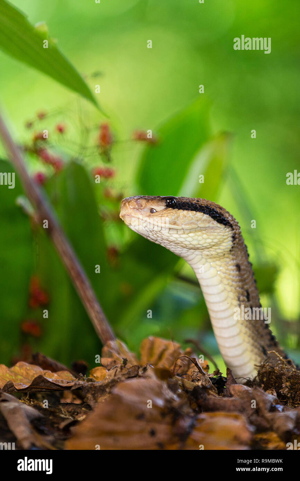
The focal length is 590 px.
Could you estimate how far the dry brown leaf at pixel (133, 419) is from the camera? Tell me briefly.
Around 209 mm.
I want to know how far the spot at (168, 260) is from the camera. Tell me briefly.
About 398 mm from the camera.
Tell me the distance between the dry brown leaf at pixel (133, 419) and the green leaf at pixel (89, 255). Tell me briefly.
Estimated: 193 mm.
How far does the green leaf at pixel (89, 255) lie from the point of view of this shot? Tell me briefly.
I'd estimate 392 mm.
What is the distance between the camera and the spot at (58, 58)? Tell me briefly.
Approximately 271 mm.
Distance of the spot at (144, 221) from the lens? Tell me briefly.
The camera is 284 mm from the spot at (144, 221).
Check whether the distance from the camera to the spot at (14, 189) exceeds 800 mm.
No
